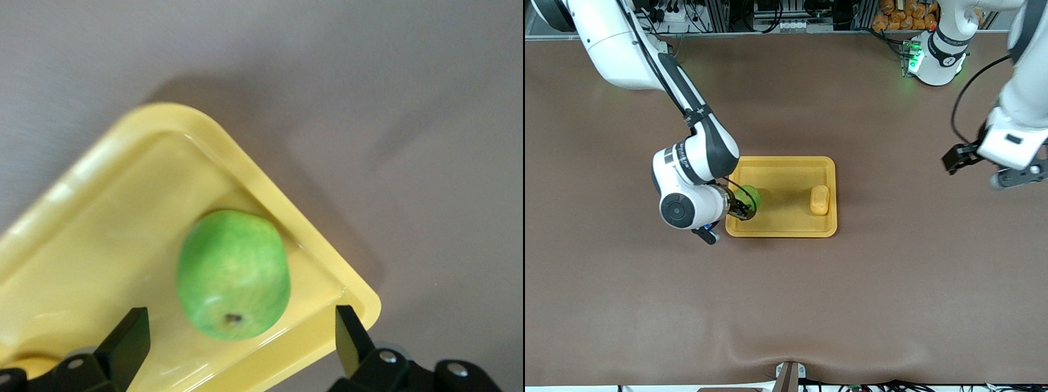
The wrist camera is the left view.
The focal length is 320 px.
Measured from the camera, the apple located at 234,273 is 18.7 cm away.
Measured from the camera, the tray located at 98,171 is 18.1 cm away.
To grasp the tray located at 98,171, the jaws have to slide left.
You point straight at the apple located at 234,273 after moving 0.6 cm to the left and 1.1 cm up.
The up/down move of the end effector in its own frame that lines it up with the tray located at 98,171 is 7.2 cm up.
